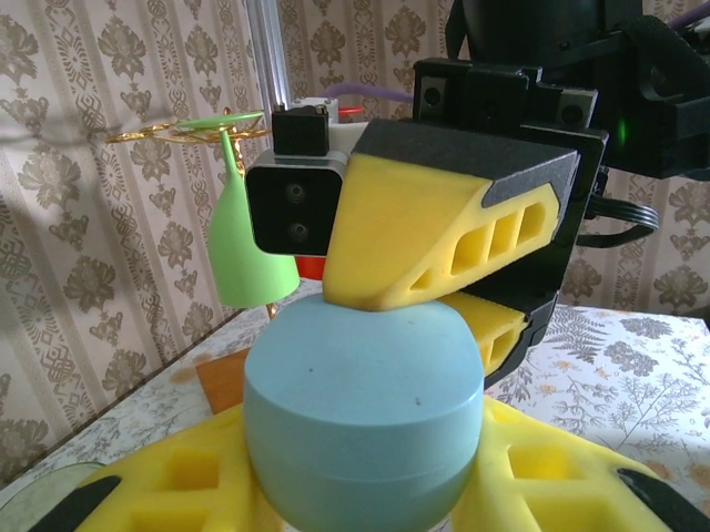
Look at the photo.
Question: Give me the range from the camera to point column 550, row 454. Give it in centimetres.
Answer: 6.8

Question: am i right that point column 662, row 195 is further from camera than point column 271, row 441
Return a boolean.
Answer: true

Question: depth check: point column 371, row 380 beyond point column 73, row 477? Return a boolean.
Answer: false

Question: Distance of point column 488, row 39 from the lens in centimetres?
Answer: 18.3

Question: Could you estimate how far point column 273, row 462 is from the camera in centimetres?
Answer: 6.2

